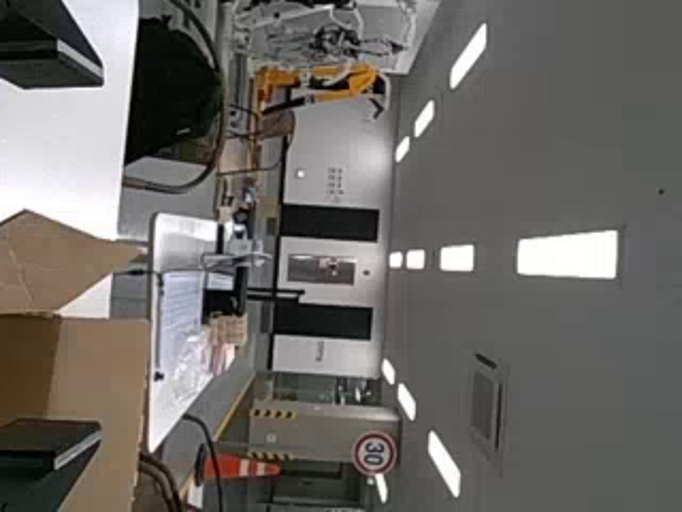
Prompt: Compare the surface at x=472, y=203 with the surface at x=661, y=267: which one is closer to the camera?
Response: The surface at x=661, y=267

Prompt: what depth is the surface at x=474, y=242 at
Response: 16.3 feet

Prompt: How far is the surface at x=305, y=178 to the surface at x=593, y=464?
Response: 27.1 feet

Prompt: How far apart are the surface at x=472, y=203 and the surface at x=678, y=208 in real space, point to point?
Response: 10.0 feet

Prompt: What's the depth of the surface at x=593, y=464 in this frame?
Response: 8.7 feet

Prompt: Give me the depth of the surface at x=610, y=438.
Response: 8.3 feet

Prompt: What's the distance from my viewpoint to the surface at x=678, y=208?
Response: 7.0 feet

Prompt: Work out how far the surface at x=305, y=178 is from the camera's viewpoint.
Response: 33.1 feet

